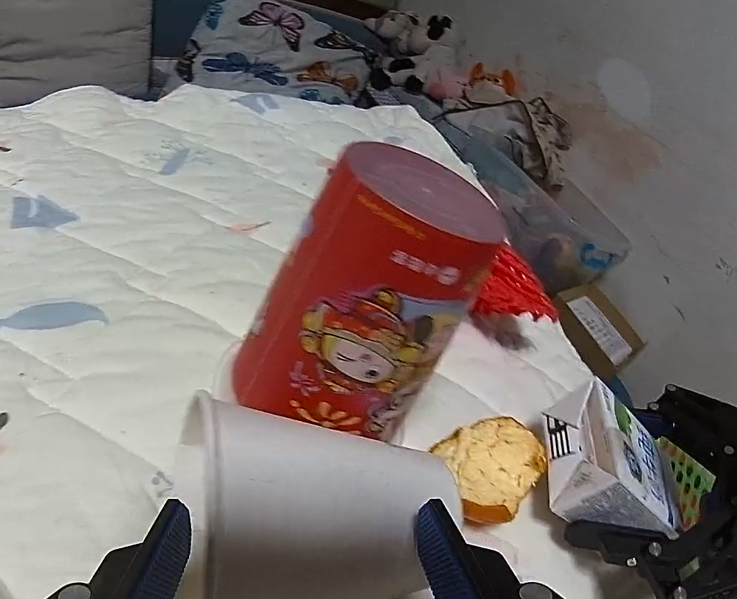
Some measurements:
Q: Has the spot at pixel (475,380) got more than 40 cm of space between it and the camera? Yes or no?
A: no
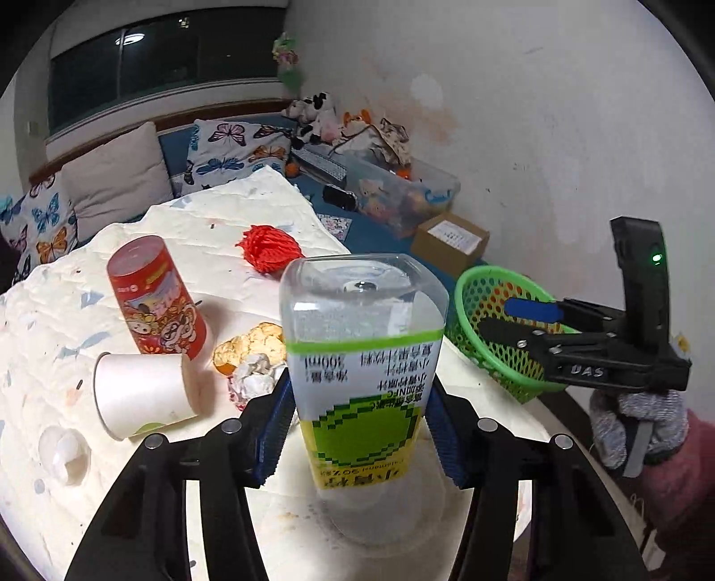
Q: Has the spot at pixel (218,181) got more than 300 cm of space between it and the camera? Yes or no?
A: no
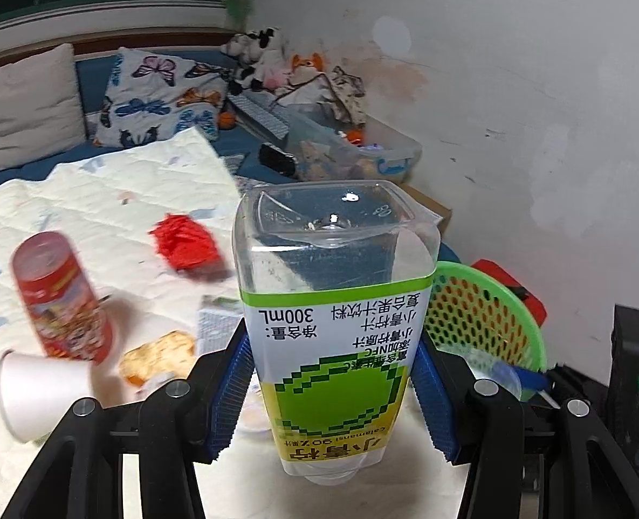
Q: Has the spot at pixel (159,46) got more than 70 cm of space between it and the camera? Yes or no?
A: yes
